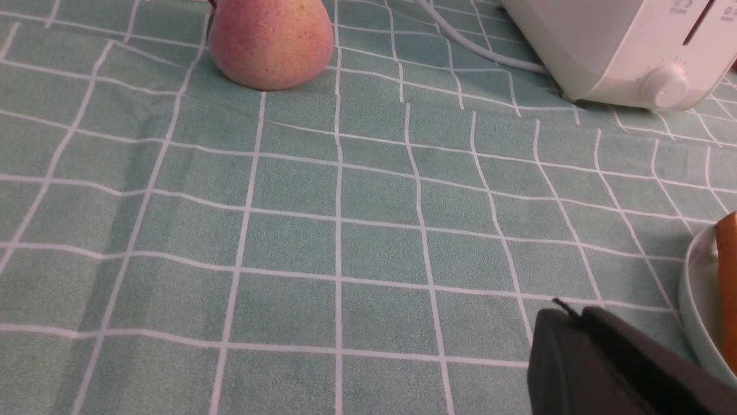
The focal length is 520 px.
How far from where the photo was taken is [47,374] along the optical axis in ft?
0.597

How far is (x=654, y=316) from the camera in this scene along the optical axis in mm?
290

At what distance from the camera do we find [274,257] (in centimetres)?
24.6

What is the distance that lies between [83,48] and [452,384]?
0.916 feet

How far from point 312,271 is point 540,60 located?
324 millimetres

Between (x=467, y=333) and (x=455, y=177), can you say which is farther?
(x=455, y=177)

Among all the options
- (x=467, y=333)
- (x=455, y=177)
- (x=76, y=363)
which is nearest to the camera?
(x=76, y=363)

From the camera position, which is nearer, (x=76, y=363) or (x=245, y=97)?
(x=76, y=363)

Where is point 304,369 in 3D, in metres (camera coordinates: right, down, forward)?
(-0.028, 0.063, 0.212)

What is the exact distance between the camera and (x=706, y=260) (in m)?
0.316

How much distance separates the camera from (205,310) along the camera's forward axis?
0.713 feet

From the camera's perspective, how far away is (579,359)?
94 mm

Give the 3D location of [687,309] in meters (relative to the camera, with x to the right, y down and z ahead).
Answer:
(0.170, 0.051, 0.282)

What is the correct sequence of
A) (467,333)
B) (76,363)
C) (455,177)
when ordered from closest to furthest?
(76,363) → (467,333) → (455,177)

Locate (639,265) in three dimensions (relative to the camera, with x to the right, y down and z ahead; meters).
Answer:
(0.163, 0.031, 0.319)

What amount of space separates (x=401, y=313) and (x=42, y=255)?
0.155m

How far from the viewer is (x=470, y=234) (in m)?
0.303

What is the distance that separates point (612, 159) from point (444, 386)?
24.7 cm

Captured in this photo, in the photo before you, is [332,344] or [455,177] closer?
[332,344]

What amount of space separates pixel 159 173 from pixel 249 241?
0.060 m

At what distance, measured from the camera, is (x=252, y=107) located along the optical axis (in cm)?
31.8

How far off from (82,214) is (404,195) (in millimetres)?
167

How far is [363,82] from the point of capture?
0.374 m
